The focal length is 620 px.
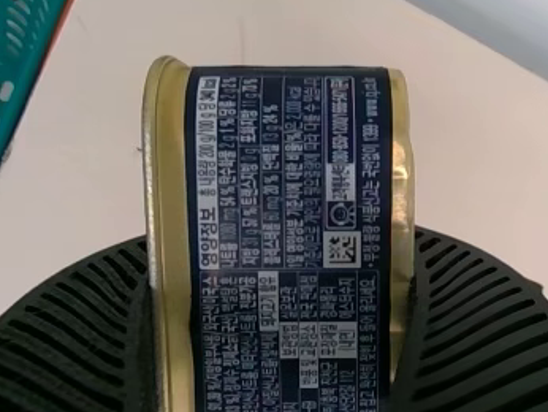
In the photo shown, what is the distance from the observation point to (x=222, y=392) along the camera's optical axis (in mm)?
113

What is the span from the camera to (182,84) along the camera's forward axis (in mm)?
112

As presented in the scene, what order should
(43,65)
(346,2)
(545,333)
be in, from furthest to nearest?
(346,2)
(43,65)
(545,333)

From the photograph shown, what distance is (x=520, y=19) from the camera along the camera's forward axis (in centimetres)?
57.9

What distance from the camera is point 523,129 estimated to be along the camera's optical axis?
0.579 meters

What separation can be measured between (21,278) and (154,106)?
308 millimetres

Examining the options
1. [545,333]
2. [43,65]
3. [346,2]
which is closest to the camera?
[545,333]

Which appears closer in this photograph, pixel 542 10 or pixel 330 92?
pixel 330 92

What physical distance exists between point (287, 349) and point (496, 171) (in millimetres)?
488

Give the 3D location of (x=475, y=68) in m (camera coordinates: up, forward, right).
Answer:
(0.129, 0.574, 0.191)

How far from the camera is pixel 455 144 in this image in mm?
541

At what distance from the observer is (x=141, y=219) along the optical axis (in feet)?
1.378

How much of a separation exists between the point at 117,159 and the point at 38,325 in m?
0.331

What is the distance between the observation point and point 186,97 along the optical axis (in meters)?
0.112

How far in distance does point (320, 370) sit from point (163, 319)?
0.030 metres

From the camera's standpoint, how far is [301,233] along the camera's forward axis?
11.0 centimetres

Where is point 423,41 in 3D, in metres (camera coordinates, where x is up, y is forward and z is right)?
(0.148, 0.556, 0.136)

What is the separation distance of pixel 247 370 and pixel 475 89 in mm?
514

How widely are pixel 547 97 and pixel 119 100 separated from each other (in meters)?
0.419

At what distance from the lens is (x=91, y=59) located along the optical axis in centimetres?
43.2

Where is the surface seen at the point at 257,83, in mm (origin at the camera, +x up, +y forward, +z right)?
(22, 112, -3)

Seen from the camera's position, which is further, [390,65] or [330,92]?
[390,65]

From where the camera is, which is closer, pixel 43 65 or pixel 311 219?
pixel 311 219
